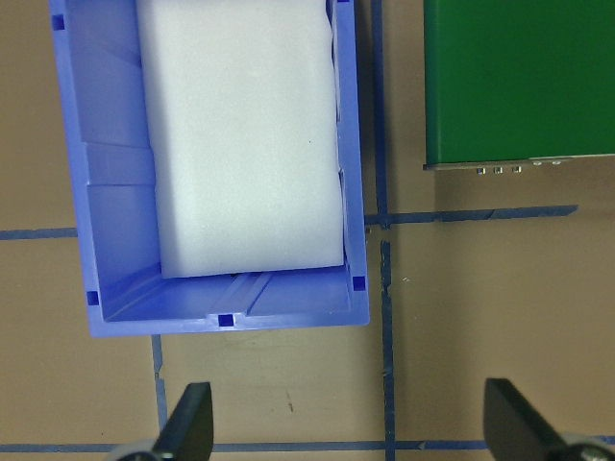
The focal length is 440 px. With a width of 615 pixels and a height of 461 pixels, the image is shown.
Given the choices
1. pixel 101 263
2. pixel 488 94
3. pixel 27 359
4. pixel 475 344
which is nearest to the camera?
pixel 101 263

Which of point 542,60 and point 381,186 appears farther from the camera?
point 381,186

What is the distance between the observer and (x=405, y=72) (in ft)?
1.366

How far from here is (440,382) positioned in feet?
1.478

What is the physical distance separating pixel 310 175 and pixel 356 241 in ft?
0.382

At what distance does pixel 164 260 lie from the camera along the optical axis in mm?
414

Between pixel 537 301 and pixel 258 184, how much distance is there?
29.2cm

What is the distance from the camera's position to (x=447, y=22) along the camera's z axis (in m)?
0.344

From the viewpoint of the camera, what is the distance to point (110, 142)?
34.4 centimetres

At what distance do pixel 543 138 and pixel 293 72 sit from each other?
8.40 inches

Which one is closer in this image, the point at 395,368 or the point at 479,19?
the point at 479,19

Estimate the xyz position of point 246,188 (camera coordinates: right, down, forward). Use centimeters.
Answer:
(-5.9, -3.9, 40.6)

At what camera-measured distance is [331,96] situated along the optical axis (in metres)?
0.393

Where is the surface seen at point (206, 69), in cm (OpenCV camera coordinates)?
(-9.4, -14.4, 39.6)

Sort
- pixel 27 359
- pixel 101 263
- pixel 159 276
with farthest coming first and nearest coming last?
pixel 27 359 > pixel 159 276 > pixel 101 263

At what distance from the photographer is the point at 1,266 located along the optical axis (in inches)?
18.44

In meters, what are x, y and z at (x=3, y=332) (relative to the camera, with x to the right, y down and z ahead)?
(-0.332, 0.110, 0.478)

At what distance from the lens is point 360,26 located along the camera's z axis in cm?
41.4

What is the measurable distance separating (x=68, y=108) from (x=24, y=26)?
0.687ft

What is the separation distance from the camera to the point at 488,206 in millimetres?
426

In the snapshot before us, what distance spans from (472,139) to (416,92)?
0.301ft

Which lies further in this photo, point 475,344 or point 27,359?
point 27,359

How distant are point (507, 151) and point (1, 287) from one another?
51.5cm
